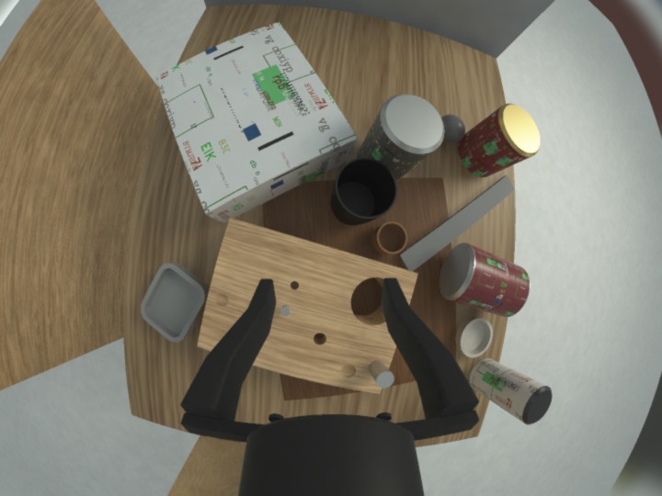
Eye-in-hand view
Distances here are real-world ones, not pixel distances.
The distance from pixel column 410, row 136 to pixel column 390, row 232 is 0.142 m.
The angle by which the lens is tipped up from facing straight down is 7 deg.
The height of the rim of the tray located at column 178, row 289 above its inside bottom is 0.015 m.
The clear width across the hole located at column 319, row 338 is 0.014 m.
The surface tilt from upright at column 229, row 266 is 90 deg.
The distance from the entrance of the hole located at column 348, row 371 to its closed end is 0.004 m.
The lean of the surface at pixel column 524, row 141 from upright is 90 deg.
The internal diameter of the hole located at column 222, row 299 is 0.014 m.
